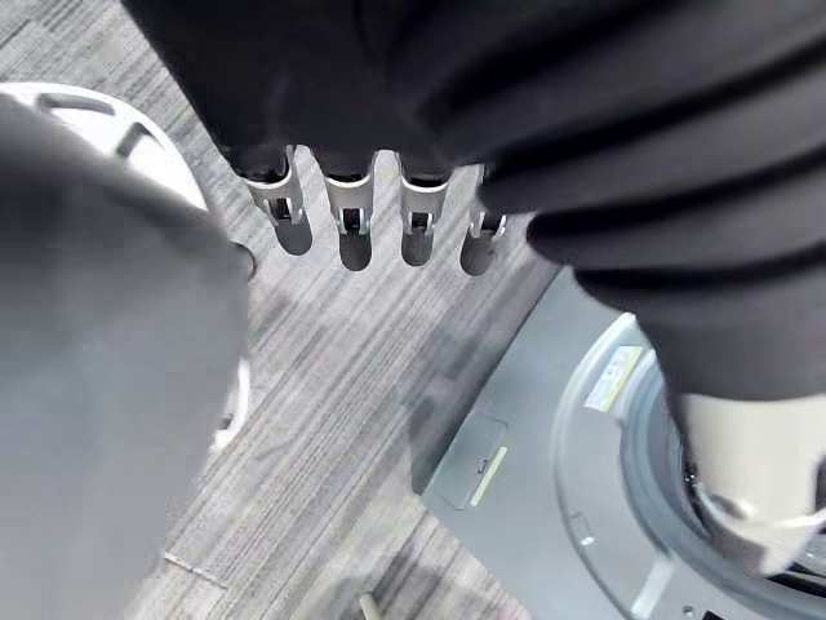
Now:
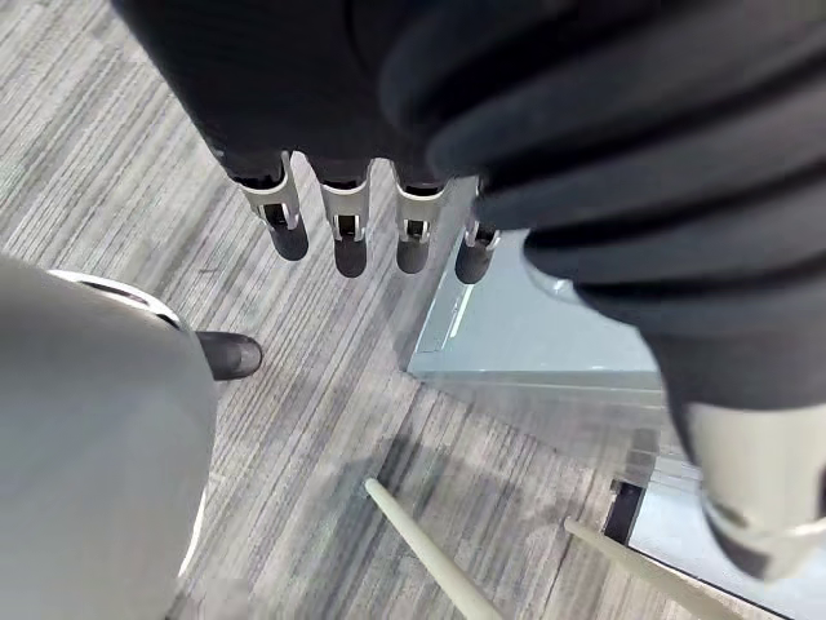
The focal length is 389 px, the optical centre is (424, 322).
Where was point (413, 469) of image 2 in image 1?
[407, 587]
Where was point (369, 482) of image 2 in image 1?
[364, 597]
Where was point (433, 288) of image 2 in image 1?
[457, 415]
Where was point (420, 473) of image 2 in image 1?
[412, 592]
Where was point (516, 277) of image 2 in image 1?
[550, 488]
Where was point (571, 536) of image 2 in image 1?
out of view
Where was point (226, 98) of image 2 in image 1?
on the gripper
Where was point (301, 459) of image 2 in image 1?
[305, 571]
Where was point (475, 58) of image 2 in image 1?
on the gripper
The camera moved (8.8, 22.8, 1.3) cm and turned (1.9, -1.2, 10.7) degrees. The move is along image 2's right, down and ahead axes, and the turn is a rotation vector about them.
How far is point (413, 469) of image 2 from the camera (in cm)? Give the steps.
In image 1: (407, 587)
Lens distortion: small
With the camera's turn undone = (407, 587) rotated by (-1.9, 1.2, -10.7) degrees = (467, 604)
Parallax in y = 604 - 469 = 135 px
Pixels from centre = 604 - 322 = 282 px
Depth = (focal length * move down - pixels from centre * move ahead) / parallax = (389 * 22.8 - 282 * 1.3) / 135 = (8869.2 - 366.6) / 135 = 8502.6 / 135 = 63.0 cm
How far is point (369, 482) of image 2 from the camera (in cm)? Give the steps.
In image 1: (364, 597)
Lens distortion: small
With the camera's turn undone = (364, 597) rotated by (-1.9, 1.2, -10.7) degrees = (425, 622)
Parallax in y = 622 - 482 = 140 px
Pixels from centre = 622 - 322 = 300 px
Depth = (focal length * move down - pixels from centre * move ahead) / parallax = (389 * 22.8 - 300 * 1.3) / 140 = (8869.2 - 390) / 140 = 8479.2 / 140 = 60.6 cm
